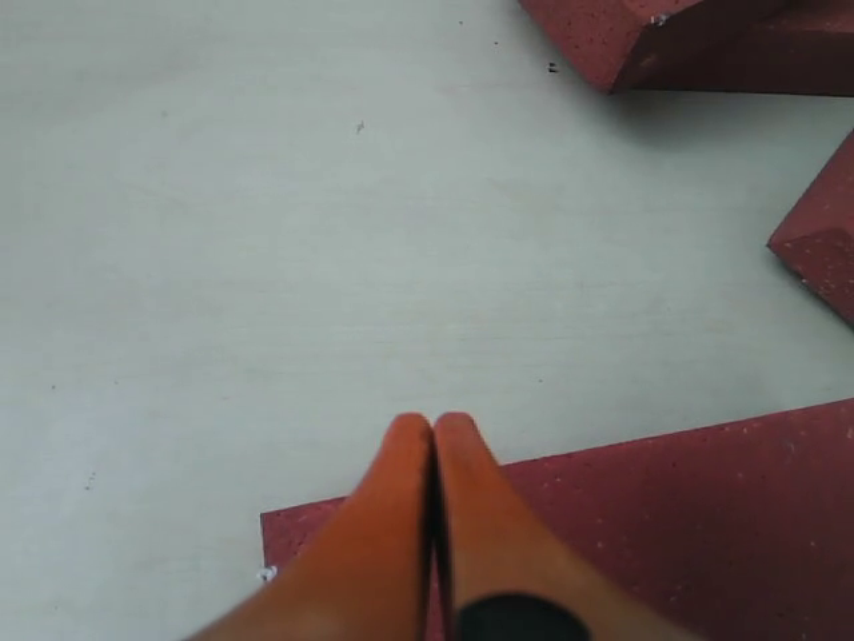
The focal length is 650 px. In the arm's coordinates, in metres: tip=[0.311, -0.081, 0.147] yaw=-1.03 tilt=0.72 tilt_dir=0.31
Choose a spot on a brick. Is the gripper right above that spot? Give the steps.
Brick: pixel (814, 241)
Going straight down, the gripper lands at: (350, 497)
Offset right in the image ≈ 0.203 m
Offset up in the image ≈ 0.113 m
Image right, in the arm's axes = (cos(yaw), sin(yaw)) = (cos(-1.03), sin(-1.03)) = (0.515, -0.857)
Image up, in the arm's axes = (-sin(yaw), cos(yaw)) = (0.857, 0.515)
Move = offset right × image right + offset up × image up = 0.203 × (0.515, -0.857) + 0.113 × (0.857, 0.515) = (0.201, -0.116) m
Goal = tip + move = (0.311, -0.081) + (0.201, -0.116) = (0.512, -0.197) m
Distance to move = √(0.201² + (-0.116)²) = 0.232 m
Lined up (within 0.02 m)? 0.232 ≥ 0.02, so no
